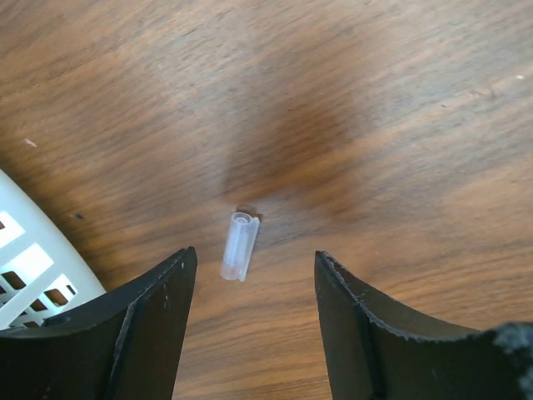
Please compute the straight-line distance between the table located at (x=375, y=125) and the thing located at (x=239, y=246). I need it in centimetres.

9.4

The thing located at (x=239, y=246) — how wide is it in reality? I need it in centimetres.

1.5

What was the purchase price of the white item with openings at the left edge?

The photo cannot show its price.

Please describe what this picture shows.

The picture shows a small, translucent, tube-like piece lying on a brown wood-grain surface between two dark gripper fingers, with part of a white perforated container at the left edge.

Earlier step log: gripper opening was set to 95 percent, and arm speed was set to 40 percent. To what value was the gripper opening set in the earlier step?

The gripper opening was set to 95 percent.

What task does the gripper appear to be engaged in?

The gripper appears to be positioned to pick up a small item from a wooden surface.

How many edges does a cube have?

A cube has twelve edges.

